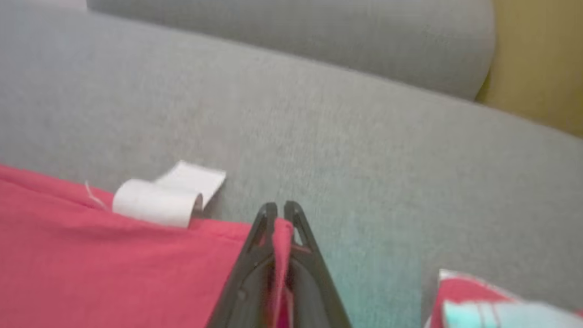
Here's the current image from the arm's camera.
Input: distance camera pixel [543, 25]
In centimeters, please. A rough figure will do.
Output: From where the picture was taken, pixel [543, 25] is about 33 cm away.
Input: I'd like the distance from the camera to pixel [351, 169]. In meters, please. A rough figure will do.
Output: Along the camera's viewing axis, pixel [351, 169] is 0.15 m out.
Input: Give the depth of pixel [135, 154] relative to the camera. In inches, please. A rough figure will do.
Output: Relative to the camera, pixel [135, 154] sits at a depth of 5 in.
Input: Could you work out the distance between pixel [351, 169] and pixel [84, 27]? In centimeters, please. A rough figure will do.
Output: Pixel [84, 27] lies at a distance from pixel [351, 169] of about 19 cm.
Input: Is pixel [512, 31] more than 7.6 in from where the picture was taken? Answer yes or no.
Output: Yes
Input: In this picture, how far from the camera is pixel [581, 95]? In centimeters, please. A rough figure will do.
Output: The estimated depth of pixel [581, 95] from the camera is 30 cm.
